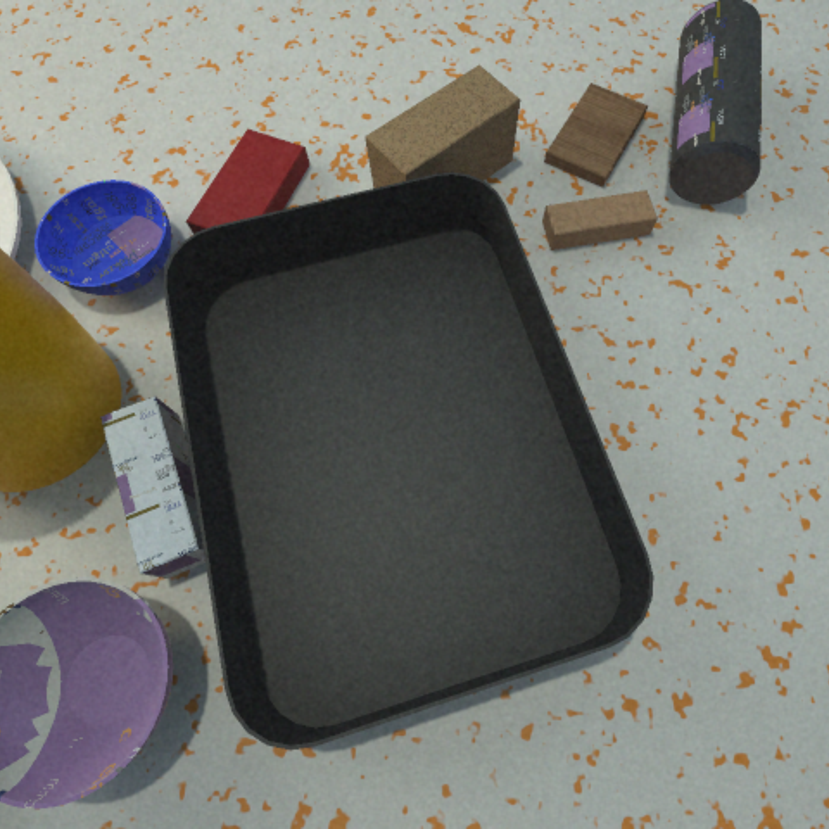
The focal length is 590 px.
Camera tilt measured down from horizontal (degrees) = 69 deg
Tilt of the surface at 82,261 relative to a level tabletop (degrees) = 1 deg
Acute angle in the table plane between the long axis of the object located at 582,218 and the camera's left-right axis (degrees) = 10 deg
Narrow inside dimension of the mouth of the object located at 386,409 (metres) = 0.191 metres
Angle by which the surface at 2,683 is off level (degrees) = 59 deg
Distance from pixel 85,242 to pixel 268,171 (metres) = 0.125 metres
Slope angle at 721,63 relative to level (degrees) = 18 deg
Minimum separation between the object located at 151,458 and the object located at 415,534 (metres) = 0.009 metres
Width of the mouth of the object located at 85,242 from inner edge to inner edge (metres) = 0.074 metres
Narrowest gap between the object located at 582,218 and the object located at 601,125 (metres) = 0.020 metres
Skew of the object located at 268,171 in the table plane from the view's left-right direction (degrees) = 68 deg
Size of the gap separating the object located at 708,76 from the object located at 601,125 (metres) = 0.018 metres
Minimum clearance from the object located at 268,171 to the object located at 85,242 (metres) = 0.009 metres
